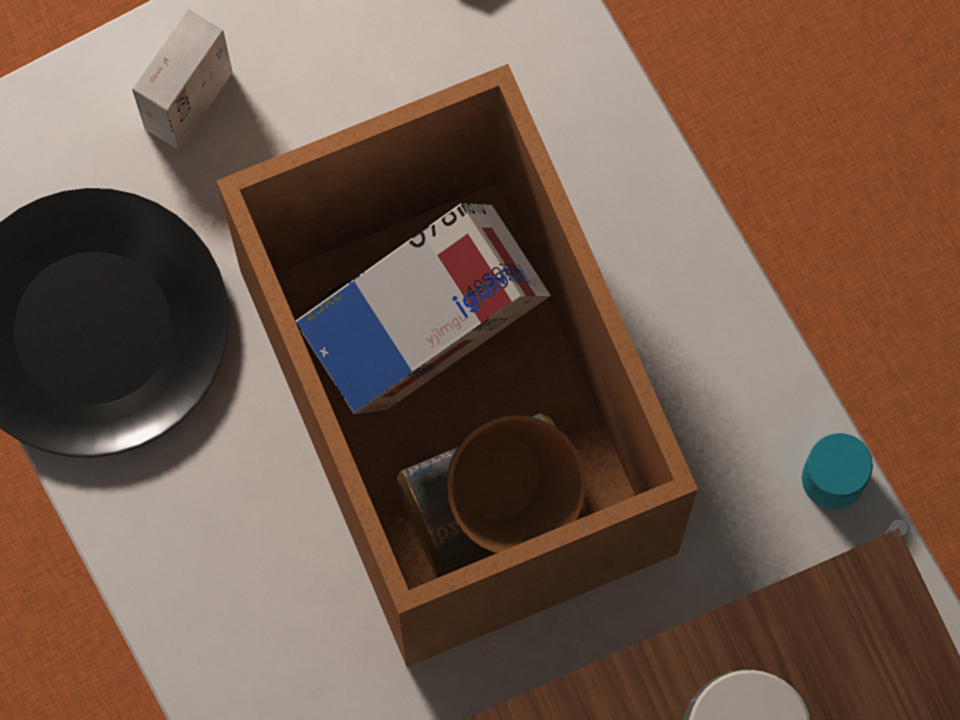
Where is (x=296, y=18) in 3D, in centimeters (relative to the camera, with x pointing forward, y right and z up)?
(240.9, -13.0, 24.1)

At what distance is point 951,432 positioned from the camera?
3.221 meters

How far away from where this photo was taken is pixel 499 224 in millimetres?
2149

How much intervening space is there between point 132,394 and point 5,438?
35.72 inches

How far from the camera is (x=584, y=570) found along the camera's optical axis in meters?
2.220

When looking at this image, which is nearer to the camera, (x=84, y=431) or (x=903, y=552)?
(x=903, y=552)

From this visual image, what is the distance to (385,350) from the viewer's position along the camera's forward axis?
2.112 metres

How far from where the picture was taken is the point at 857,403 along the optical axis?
322.8cm

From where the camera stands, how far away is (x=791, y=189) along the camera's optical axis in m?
3.278

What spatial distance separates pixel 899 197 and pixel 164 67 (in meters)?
1.151

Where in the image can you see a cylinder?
(837,471)

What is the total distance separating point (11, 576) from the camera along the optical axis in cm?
318.9

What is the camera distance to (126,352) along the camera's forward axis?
7.700 feet

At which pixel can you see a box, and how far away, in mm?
(183, 79), 2304 mm

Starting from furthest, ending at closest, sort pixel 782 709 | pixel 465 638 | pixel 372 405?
1. pixel 465 638
2. pixel 372 405
3. pixel 782 709

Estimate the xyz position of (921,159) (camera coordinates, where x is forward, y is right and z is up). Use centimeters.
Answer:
(328.5, 42.6, 19.3)

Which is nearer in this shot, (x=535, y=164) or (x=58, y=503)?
(x=535, y=164)

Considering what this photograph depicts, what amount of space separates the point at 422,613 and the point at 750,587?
0.956 ft

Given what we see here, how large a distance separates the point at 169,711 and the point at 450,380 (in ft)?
0.971
